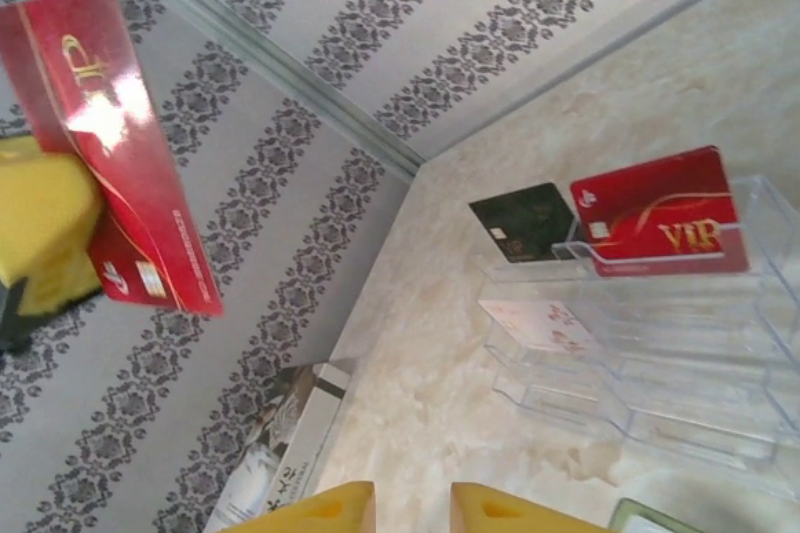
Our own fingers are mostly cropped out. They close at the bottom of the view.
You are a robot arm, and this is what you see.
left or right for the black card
Right

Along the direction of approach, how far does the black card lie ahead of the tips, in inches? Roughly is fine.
10 inches

